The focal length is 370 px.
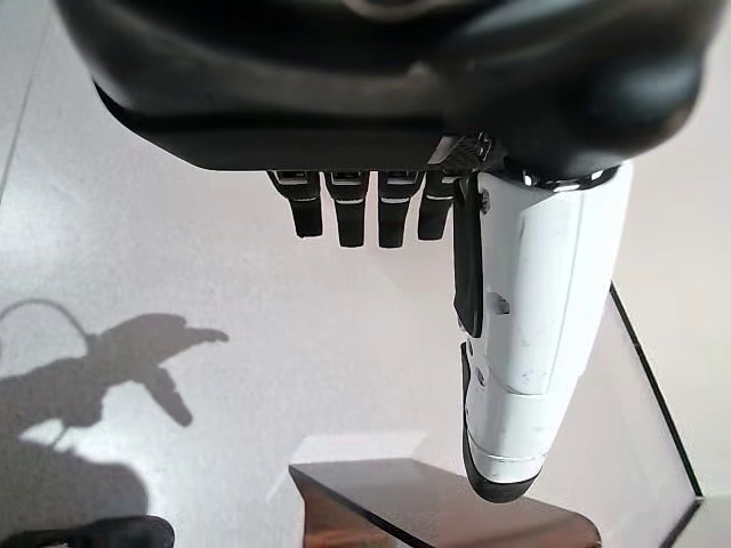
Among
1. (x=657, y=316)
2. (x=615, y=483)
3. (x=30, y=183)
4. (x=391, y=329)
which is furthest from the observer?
(x=657, y=316)

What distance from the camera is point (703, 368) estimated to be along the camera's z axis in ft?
5.098

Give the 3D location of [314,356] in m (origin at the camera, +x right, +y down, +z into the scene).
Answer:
(-0.117, 0.168, 0.711)

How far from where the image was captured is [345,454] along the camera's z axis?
26.67 inches

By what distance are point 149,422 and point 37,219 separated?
0.331 m

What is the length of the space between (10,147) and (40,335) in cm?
28.6

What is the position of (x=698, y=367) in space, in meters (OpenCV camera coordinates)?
(1.368, 0.415, 1.566)

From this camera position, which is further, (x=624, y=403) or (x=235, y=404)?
(x=624, y=403)

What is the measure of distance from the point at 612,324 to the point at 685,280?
0.325 meters

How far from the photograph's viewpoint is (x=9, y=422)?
440mm

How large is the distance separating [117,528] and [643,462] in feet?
5.563

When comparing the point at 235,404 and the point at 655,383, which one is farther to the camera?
the point at 655,383

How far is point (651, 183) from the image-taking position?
1503mm

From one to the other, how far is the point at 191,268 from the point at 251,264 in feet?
0.349

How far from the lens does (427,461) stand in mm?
782

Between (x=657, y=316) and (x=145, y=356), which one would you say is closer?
(x=145, y=356)

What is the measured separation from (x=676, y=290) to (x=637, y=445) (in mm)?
653

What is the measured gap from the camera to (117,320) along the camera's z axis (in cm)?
54.2

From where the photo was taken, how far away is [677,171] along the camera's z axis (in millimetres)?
1422

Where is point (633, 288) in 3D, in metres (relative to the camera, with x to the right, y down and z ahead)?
(1.156, 0.086, 1.663)

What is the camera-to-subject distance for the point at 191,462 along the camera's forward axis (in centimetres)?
53.3

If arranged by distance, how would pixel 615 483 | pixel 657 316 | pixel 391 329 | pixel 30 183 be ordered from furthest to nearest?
pixel 657 316 > pixel 615 483 > pixel 391 329 > pixel 30 183

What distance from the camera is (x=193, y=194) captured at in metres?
0.681
